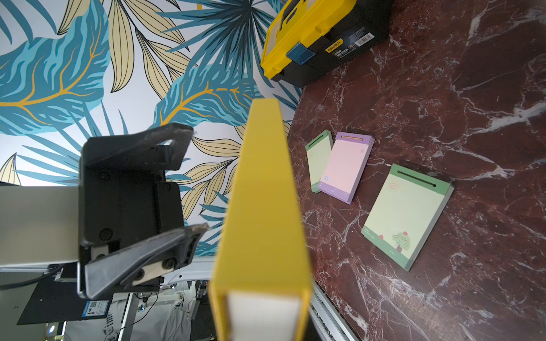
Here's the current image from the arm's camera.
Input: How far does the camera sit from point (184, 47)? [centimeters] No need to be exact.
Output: 60 cm
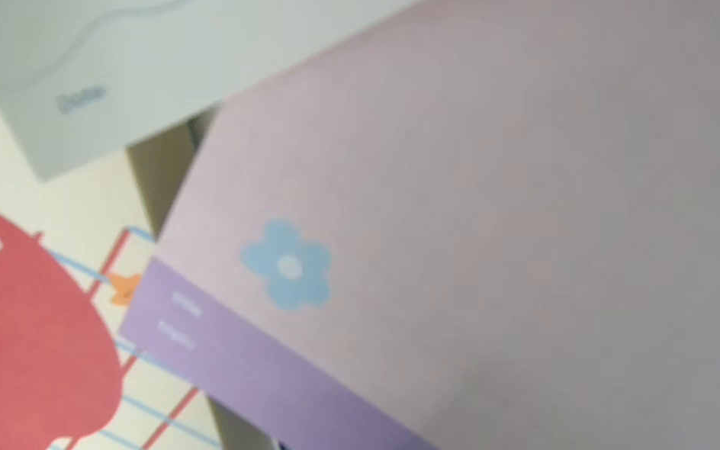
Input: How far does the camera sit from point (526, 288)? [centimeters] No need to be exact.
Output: 7 cm
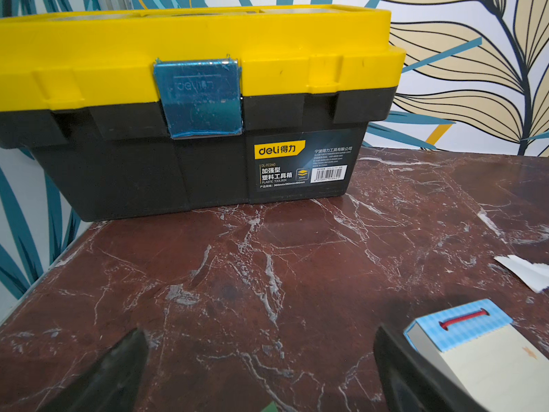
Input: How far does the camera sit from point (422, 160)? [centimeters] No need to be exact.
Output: 38 cm
